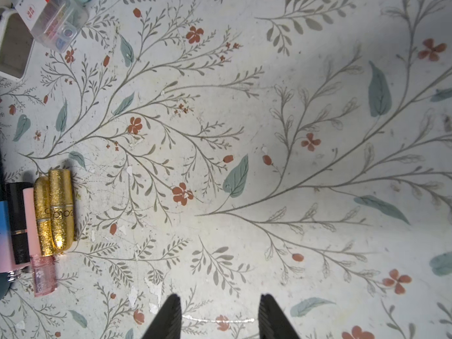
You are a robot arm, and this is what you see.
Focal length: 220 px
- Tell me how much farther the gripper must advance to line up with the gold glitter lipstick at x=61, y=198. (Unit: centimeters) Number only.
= 12.0
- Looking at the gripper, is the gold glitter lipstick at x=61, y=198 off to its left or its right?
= left
